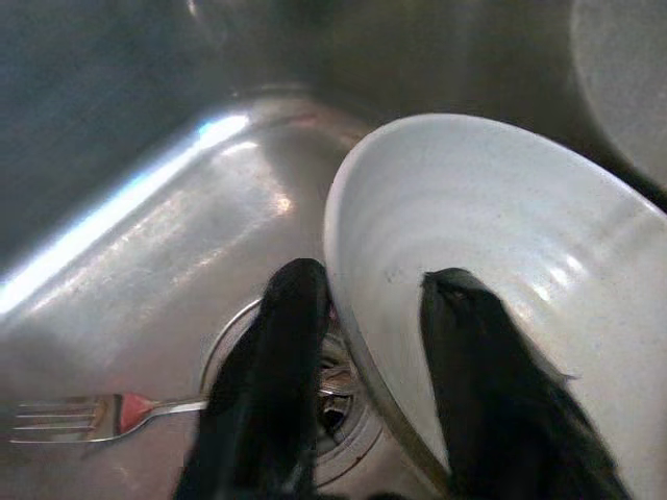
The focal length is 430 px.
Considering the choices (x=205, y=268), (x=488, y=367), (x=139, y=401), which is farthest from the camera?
(x=205, y=268)

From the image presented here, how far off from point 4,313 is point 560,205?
30.6 centimetres

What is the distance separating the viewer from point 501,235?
6.61 inches

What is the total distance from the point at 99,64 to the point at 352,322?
0.782 ft

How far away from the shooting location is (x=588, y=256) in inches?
6.50

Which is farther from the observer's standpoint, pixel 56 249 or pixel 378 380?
pixel 56 249

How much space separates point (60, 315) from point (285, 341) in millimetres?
245

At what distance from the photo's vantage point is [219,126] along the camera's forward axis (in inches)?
11.74

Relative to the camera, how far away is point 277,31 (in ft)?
0.85

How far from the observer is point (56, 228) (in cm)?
26.5

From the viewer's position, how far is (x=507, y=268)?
0.17 meters

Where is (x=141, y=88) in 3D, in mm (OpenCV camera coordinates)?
(-122, -102, 260)

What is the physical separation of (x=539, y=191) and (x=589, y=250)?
0.03 meters

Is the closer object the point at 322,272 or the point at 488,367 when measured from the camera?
the point at 488,367

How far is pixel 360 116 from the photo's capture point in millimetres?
276

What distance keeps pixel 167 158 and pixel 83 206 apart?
2.41 inches

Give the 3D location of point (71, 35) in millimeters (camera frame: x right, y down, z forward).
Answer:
(-144, -117, 225)

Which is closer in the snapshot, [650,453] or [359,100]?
[650,453]

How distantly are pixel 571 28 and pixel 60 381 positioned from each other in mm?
300

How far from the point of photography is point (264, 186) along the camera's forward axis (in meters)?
0.28

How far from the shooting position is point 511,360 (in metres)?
0.07

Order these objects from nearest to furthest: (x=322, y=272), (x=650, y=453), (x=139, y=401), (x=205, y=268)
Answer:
(x=322, y=272) < (x=650, y=453) < (x=139, y=401) < (x=205, y=268)

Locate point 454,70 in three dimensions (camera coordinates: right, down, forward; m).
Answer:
(0.057, -0.088, 0.203)
